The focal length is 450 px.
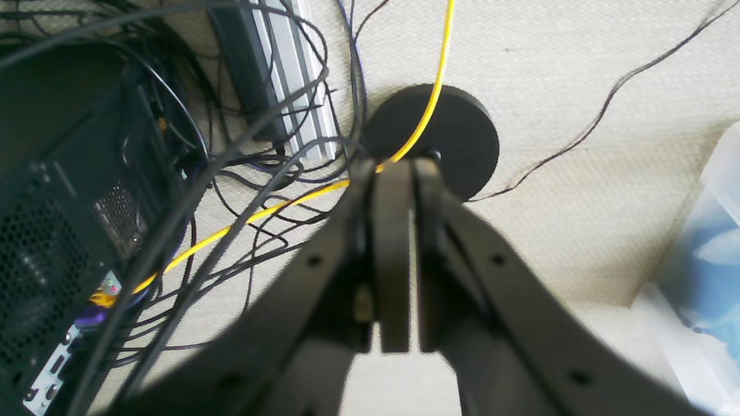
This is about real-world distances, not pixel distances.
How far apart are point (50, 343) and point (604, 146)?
70.2 cm

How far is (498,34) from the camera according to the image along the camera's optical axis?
0.56 meters

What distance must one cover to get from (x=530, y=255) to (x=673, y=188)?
255mm

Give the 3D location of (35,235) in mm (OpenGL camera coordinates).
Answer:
(-266, -22, -382)

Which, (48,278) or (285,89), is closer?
(48,278)

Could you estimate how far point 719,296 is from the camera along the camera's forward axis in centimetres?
71.7

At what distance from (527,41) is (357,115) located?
0.791ft

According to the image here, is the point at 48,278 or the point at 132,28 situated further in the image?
the point at 132,28

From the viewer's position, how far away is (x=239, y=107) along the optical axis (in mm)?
620

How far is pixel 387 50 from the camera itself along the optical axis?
0.57 metres

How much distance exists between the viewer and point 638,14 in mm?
535

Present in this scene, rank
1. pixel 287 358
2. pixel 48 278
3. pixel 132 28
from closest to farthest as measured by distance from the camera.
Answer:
pixel 287 358 < pixel 48 278 < pixel 132 28

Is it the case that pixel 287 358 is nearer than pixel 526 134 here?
Yes

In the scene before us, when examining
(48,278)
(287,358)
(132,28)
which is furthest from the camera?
(132,28)

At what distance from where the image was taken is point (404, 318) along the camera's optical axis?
0.317 feet

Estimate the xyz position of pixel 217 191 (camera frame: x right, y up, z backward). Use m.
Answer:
(-0.221, 0.023, -0.682)

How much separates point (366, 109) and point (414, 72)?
8.2cm

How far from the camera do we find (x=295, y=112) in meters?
0.58

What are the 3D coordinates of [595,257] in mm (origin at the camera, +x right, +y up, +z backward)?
(416, -91, -796)

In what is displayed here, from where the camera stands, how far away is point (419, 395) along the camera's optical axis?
1076 mm

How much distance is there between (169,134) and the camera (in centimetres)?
57.7

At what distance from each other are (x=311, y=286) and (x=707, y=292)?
91.1 centimetres

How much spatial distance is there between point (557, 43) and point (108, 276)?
57.8 cm
